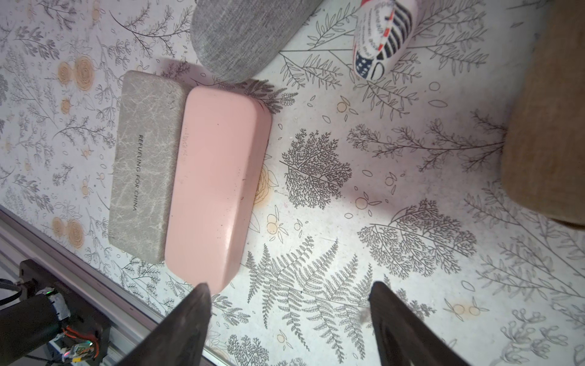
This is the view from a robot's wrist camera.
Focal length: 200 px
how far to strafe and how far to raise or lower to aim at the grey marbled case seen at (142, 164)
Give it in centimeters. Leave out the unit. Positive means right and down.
(-14.3, -1.3)
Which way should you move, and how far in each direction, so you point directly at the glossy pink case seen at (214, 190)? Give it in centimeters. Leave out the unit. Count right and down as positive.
(-6.4, -0.5)
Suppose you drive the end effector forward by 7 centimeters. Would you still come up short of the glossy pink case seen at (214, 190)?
yes
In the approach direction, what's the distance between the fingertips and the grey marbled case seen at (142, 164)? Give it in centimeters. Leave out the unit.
11.9
